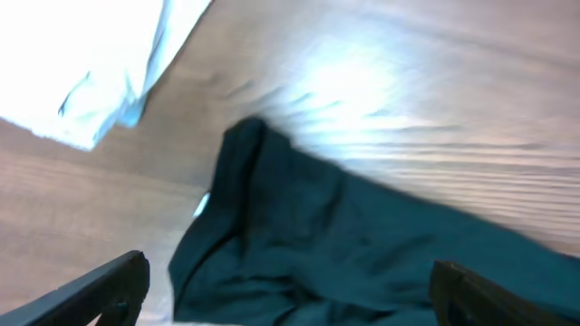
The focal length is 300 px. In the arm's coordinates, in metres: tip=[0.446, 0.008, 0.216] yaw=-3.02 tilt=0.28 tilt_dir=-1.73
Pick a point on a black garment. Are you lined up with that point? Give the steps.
Black garment: at (311, 245)
Where the gripper would land: (273, 156)
Gap right in the image ≈ 0.043 m
Gap up in the image ≈ -0.103 m
Image right, in the arm's axes = (cos(yaw), sin(yaw)) = (cos(-3.02), sin(-3.02)) = (-0.993, -0.121)
Image up, in the arm's axes = (-sin(yaw), cos(yaw)) = (0.121, -0.993)
Move = gap right × image right + gap up × image up = 0.043 × (-0.993, -0.121) + (-0.103) × (0.121, -0.993) = (-0.055, 0.097) m
New position = tip + move = (0.446, 0.008) + (-0.055, 0.097) = (0.391, 0.105) m
Distance to move = √((-0.055)² + 0.097²) = 0.112 m
Lined up (within 0.02 m)? 0.112 ≥ 0.02, so no
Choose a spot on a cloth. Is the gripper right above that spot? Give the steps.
Cloth: at (89, 52)
Where the gripper would land: (273, 156)
Gap right in the image ≈ -0.124 m
Gap up in the image ≈ 0.086 m
Image right, in the arm's axes = (cos(yaw), sin(yaw)) = (cos(-3.02), sin(-3.02)) = (-0.993, -0.121)
Image up, in the arm's axes = (-sin(yaw), cos(yaw)) = (0.121, -0.993)
Move = gap right × image right + gap up × image up = -0.124 × (-0.993, -0.121) + 0.086 × (0.121, -0.993) = (0.134, -0.070) m
New position = tip + move = (0.446, 0.008) + (0.134, -0.070) = (0.580, -0.062) m
Distance to move = √(0.134² + (-0.070)²) = 0.151 m
Lined up (within 0.02 m)? 0.151 ≥ 0.02, so no
